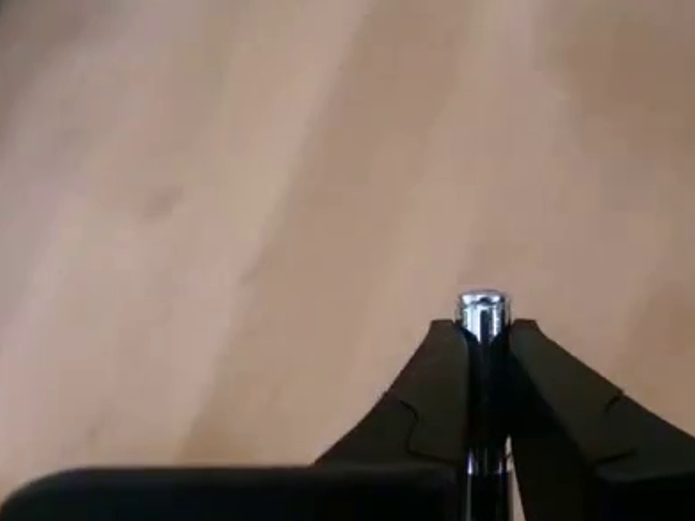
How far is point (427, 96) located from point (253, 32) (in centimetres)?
7.9

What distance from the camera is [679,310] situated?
0.18 m

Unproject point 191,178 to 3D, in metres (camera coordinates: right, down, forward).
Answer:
(-0.060, -0.032, 0.238)

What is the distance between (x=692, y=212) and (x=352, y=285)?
0.12 meters

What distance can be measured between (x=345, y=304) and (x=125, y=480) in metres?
0.18

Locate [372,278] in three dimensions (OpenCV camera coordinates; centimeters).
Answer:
(1.0, 0.6, 21.2)

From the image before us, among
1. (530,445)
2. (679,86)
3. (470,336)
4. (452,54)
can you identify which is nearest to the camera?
(530,445)

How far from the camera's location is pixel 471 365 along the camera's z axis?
96 mm

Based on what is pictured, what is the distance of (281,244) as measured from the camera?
0.733 feet

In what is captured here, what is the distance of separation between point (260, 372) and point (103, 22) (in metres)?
0.17

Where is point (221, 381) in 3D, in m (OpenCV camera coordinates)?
(-0.045, 0.044, 0.221)

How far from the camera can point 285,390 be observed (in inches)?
8.42

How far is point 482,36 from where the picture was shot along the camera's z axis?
0.705 ft

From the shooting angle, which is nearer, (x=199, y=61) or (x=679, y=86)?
(x=679, y=86)

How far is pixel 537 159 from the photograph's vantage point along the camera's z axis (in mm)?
201

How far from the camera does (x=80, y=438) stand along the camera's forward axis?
0.23 meters

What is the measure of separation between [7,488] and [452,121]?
0.713 ft

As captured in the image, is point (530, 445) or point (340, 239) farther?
point (340, 239)

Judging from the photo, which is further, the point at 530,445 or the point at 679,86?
the point at 679,86

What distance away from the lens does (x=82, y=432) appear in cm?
23.3

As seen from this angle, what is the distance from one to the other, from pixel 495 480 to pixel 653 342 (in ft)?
0.39

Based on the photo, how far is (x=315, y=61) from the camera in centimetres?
23.2

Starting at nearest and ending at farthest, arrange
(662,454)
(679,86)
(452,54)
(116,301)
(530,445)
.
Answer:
(662,454), (530,445), (679,86), (452,54), (116,301)
